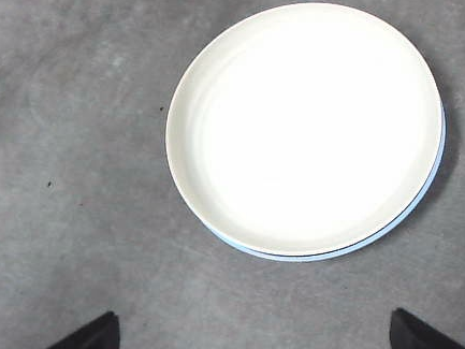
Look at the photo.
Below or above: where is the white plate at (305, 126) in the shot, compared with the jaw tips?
above

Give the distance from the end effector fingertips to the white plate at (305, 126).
0.288 m

